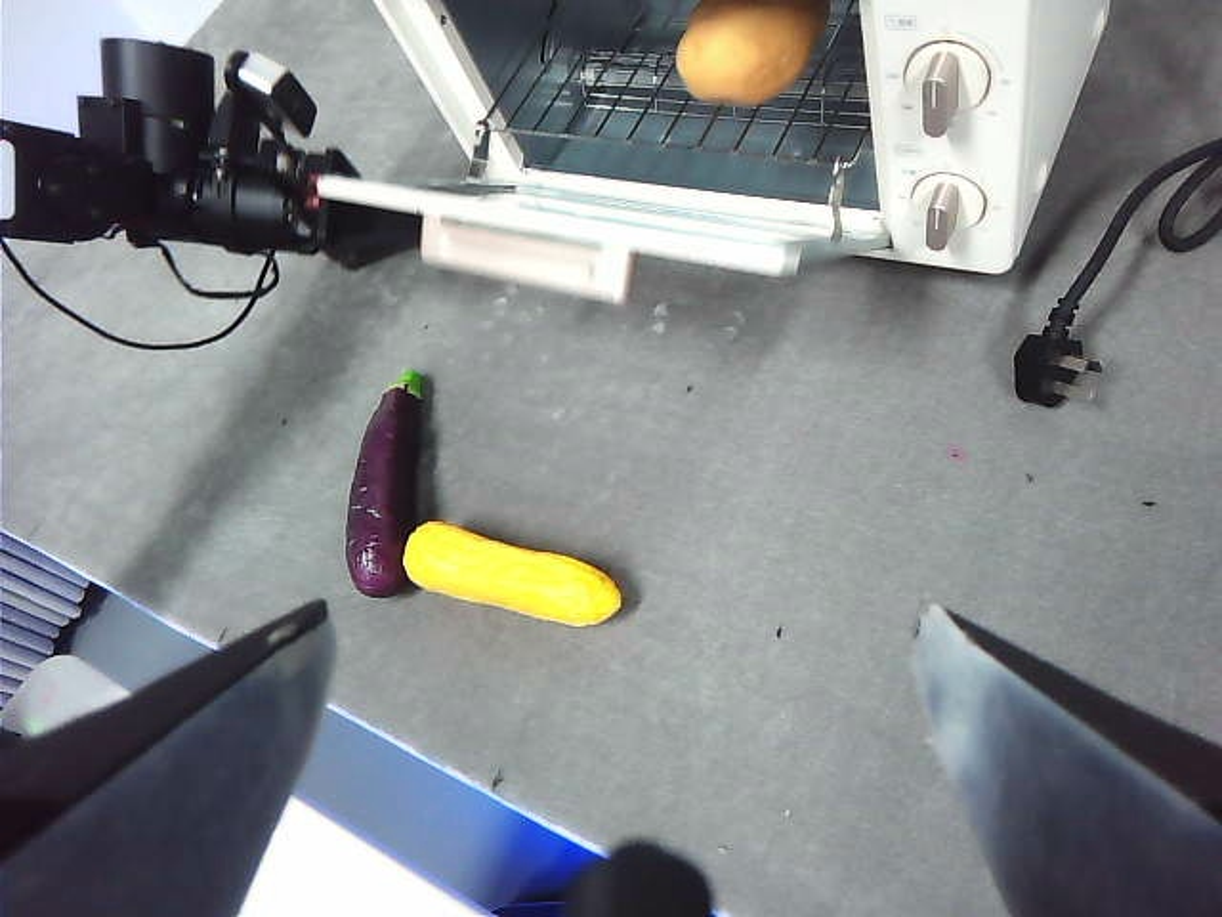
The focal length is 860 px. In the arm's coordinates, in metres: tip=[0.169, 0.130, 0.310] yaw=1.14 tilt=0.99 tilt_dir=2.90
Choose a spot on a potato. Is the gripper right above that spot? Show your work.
Potato: pixel (755, 46)
Spot straight below the gripper: (802, 897)
Error right in the picture ≈ 0.029 m (as if seen from straight overhead; perspective puts the point's pixel left of the landing spot)
Error up in the picture ≈ 0.310 m
Picture right, in the arm's axes = (cos(yaw), sin(yaw)) = (cos(1.14), sin(1.14)) = (0.418, 0.909)
Picture up, in the arm's axes = (-sin(yaw), cos(yaw)) = (-0.909, 0.418)
Move = error right · picture right + error up · picture up = 0.029 · (0.418, 0.909) + 0.310 · (-0.909, 0.418) = (-0.270, 0.156) m
New position = tip + move = (0.169, 0.130) + (-0.270, 0.156) = (-0.101, 0.286) m
Length of the move = √((-0.270)² + 0.156²) = 0.312 m
Lined up (within 0.02 m)? 0.312 ≥ 0.02, so no
